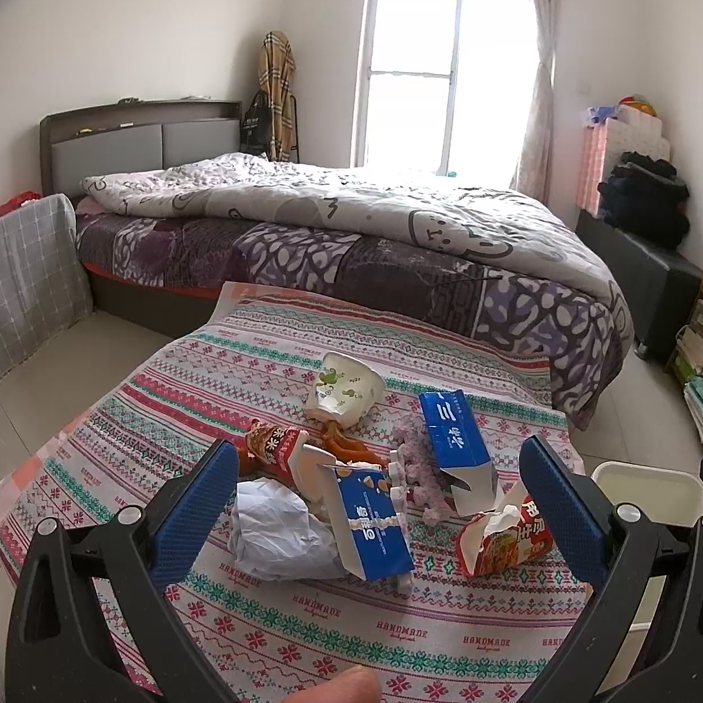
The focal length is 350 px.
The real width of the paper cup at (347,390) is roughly 2.9 inches.
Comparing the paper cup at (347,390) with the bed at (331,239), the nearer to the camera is the paper cup.
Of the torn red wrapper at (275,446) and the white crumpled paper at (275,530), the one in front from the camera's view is the white crumpled paper.
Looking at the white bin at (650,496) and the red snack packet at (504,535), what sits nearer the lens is the red snack packet.
